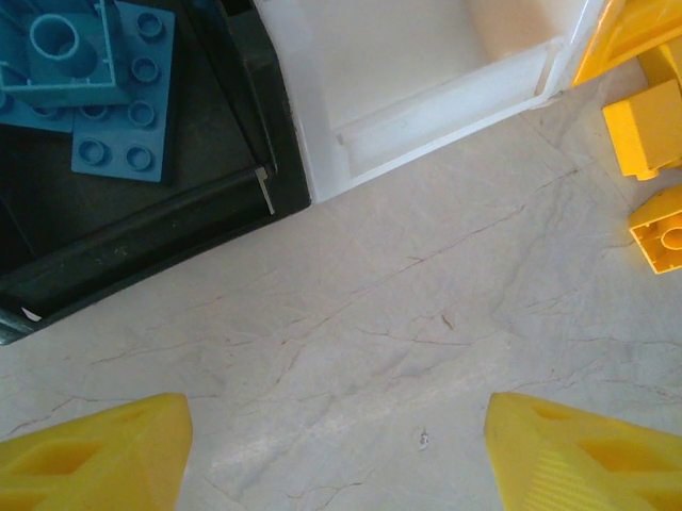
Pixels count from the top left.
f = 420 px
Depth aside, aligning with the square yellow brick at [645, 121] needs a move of 6.0 inches right and 1.7 inches up.
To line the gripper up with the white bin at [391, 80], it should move 1.0 inches right and 2.4 inches up.
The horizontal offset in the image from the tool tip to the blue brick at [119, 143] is 3.2 inches left.
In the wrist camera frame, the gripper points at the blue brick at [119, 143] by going up.
